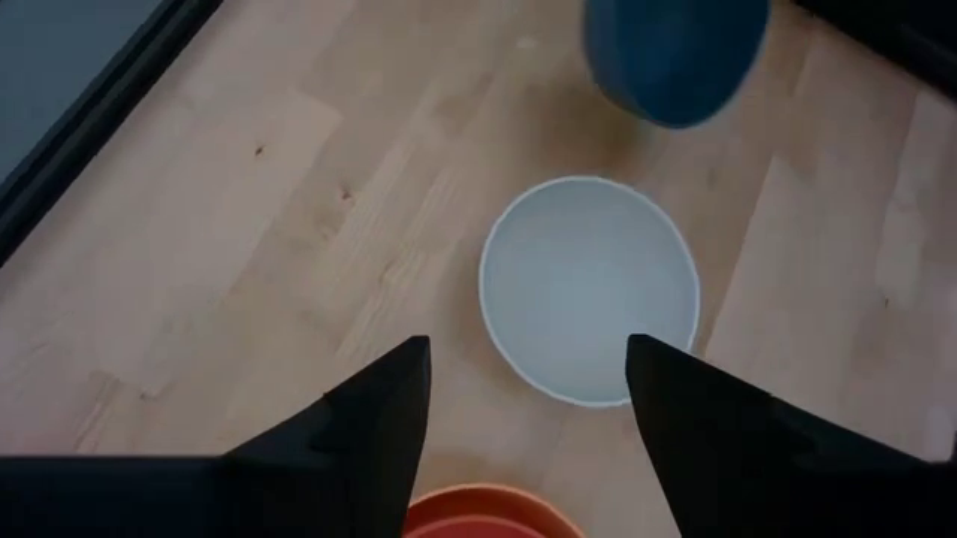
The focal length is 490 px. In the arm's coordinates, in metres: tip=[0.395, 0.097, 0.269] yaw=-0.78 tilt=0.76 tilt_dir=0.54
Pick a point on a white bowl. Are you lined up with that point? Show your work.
White bowl: at (586, 269)
Spot straight below the gripper: (414, 432)
Offset right in the picture ~ 0.130 m
Offset up in the picture ~ 0.127 m
Picture right, in the arm's axes = (cos(yaw), sin(yaw)) = (cos(-0.78), sin(-0.78)) = (0.711, -0.703)
Picture up, in the arm's axes = (-sin(yaw), cos(yaw)) = (0.703, 0.711)
Move = offset right * picture right + offset up * picture up = 0.130 * (0.711, -0.703) + 0.127 * (0.703, 0.711) = (0.182, -0.001) m
Goal = tip + move = (0.395, 0.097) + (0.182, -0.001) = (0.577, 0.096) m
Distance to move = sqrt(0.182**2 + (-0.001)**2) = 0.182 m
Lined up (within 0.02 m)? 0.182 >= 0.02, so no
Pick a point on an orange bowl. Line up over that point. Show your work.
Orange bowl: at (470, 510)
Spot straight below the gripper: (414, 432)
Offset right in the picture ~ 0.040 m
Offset up in the picture ~ -0.050 m
Picture right, in the arm's axes = (cos(yaw), sin(yaw)) = (cos(-0.78), sin(-0.78)) = (0.711, -0.703)
Picture up, in the arm's axes = (-sin(yaw), cos(yaw)) = (0.703, 0.711)
Move = offset right * picture right + offset up * picture up = 0.040 * (0.711, -0.703) + (-0.050) * (0.703, 0.711) = (-0.007, -0.064) m
Goal = tip + move = (0.395, 0.097) + (-0.007, -0.064) = (0.388, 0.033) m
Distance to move = sqrt((-0.007)**2 + (-0.064)**2) = 0.064 m
Lined up before the move (within 0.02 m)? 0.064 >= 0.02, so no
